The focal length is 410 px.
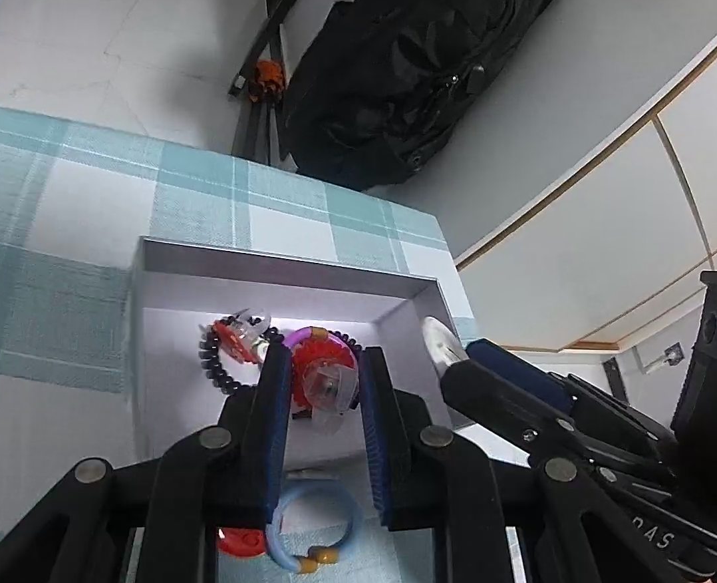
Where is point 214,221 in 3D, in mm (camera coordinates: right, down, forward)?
(-96, -46, 259)

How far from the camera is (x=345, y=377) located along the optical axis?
12.1 centimetres

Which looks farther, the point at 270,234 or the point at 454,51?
the point at 454,51

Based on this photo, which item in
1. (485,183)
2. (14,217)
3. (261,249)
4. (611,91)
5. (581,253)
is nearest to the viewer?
(14,217)

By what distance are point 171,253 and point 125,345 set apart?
0.06m

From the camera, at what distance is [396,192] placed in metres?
0.62

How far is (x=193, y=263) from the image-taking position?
7.07 inches

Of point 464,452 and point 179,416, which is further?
point 179,416

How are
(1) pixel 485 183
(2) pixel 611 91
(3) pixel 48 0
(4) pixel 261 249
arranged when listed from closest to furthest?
(4) pixel 261 249
(2) pixel 611 91
(1) pixel 485 183
(3) pixel 48 0

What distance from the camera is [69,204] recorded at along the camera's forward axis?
196mm

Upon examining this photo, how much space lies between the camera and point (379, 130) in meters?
0.48

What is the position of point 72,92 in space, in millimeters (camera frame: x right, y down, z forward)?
(-657, -454, 693)

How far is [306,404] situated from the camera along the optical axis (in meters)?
0.12

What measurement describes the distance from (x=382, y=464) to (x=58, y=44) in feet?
3.99

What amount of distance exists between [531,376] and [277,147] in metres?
0.89

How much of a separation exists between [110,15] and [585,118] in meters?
1.31

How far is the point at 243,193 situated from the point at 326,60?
0.33 m

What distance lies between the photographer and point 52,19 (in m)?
0.73

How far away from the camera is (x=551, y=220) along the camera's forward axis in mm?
473

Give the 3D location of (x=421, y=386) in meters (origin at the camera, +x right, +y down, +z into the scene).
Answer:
(0.041, 0.062, 0.260)

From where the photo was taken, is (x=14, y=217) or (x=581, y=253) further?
(x=581, y=253)

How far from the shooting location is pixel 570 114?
383mm

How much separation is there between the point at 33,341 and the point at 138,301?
0.08 metres
